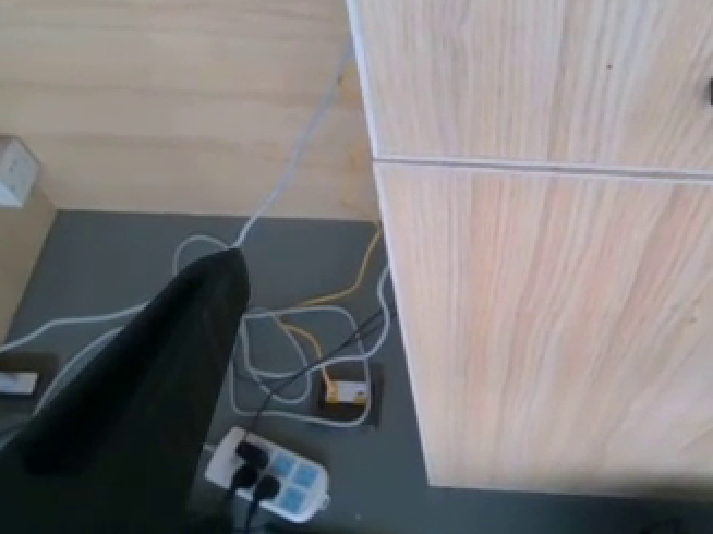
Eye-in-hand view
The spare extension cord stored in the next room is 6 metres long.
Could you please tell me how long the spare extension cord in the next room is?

6 metres

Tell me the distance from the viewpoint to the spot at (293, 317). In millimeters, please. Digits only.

1138

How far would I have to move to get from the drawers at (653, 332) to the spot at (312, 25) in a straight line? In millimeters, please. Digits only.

569

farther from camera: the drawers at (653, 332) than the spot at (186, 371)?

Yes

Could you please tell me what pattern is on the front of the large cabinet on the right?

Light wood grain

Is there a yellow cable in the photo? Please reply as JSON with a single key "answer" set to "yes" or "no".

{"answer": "yes"}

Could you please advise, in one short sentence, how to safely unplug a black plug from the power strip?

Grip the body of the plug firmly and pull it straight out, without tugging on the cord.

